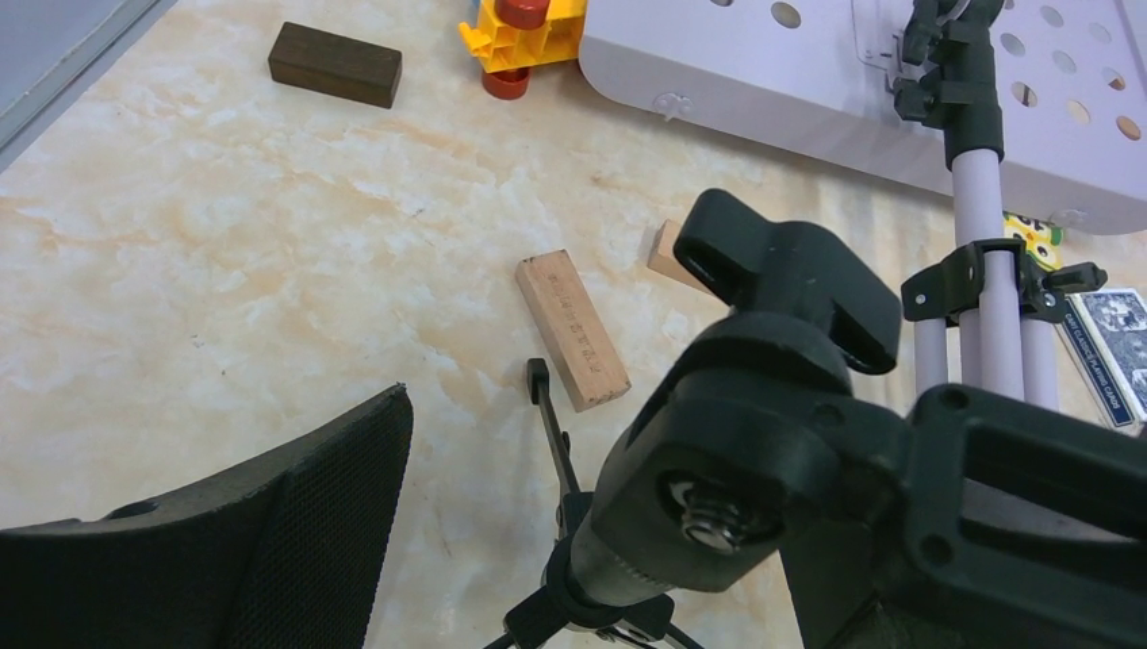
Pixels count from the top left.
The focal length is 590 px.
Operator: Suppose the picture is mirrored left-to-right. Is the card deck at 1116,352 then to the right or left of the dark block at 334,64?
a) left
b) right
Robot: a) left
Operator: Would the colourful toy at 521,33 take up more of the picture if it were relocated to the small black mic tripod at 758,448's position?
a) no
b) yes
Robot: b) yes
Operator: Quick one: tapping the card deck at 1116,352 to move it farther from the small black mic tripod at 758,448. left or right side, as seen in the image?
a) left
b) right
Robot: a) left
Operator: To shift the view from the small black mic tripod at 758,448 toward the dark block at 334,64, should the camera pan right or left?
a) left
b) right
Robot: a) left
